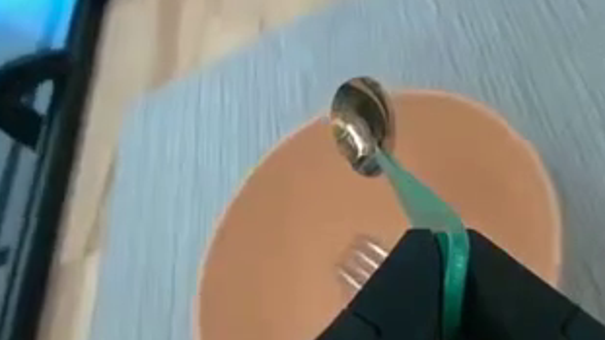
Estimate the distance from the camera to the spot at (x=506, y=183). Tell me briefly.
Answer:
The spot at (x=506, y=183) sits 23.4 centimeters from the camera.
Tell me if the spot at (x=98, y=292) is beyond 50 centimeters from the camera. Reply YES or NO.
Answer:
NO
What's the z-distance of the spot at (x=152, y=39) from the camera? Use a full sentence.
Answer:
Seen from the camera, the spot at (x=152, y=39) lies at a depth of 54.9 centimeters.
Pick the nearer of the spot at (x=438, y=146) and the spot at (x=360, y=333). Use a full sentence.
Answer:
In the depth comparison of the spot at (x=438, y=146) and the spot at (x=360, y=333), the closer one is the spot at (x=360, y=333).
